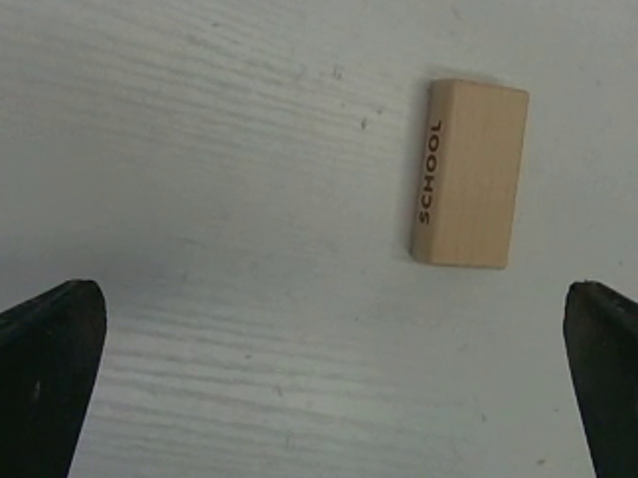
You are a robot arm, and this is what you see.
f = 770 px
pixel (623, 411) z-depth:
11.7 cm
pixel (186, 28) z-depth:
21.9 cm
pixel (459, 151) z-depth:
24.0 cm
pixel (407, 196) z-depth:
25.0 cm
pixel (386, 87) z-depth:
24.3 cm
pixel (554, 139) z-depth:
26.8 cm
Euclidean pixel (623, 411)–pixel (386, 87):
14.8 cm
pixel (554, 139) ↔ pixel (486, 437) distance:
10.9 cm
